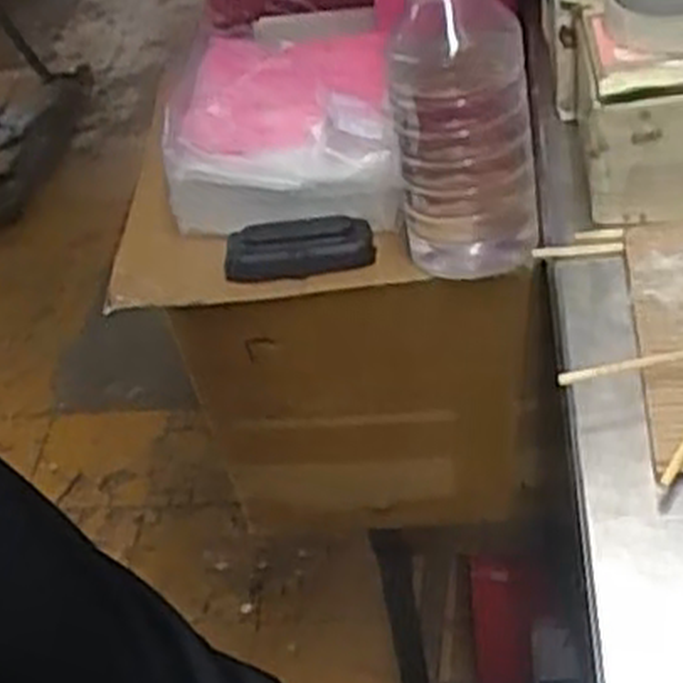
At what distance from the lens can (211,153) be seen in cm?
82.0

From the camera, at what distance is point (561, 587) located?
3.574ft

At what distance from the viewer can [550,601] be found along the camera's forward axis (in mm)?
1106

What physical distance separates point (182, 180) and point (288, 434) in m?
0.230

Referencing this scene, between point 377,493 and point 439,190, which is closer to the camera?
point 439,190

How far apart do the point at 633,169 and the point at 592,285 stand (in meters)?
0.071

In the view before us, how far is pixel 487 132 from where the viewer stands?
27.68 inches

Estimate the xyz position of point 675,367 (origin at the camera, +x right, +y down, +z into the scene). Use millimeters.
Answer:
(164, 13, 527)

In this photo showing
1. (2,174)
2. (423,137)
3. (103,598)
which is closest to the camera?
(103,598)

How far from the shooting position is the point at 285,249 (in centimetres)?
77.5

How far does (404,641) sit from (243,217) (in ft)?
1.911

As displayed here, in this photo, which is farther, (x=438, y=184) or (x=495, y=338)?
(x=495, y=338)

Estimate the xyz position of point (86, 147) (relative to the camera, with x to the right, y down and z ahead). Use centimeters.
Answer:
(-60.8, -46.3, 257.3)

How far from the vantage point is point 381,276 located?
774 mm

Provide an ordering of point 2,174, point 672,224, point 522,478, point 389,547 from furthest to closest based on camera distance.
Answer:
1. point 2,174
2. point 389,547
3. point 522,478
4. point 672,224

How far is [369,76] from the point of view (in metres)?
0.786

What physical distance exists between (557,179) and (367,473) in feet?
1.033

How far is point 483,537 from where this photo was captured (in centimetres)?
101.8

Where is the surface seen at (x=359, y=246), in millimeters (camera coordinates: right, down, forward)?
(13, -69, 782)

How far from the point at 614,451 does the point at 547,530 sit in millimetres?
502

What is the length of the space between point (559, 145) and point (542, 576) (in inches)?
20.23

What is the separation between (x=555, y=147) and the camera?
0.718 m

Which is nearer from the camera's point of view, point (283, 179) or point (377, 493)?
point (283, 179)
